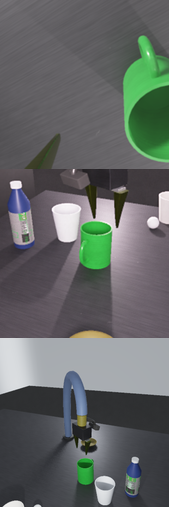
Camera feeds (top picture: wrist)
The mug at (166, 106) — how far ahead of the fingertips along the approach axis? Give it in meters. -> Something like 0.135 m.
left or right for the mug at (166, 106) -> Right!
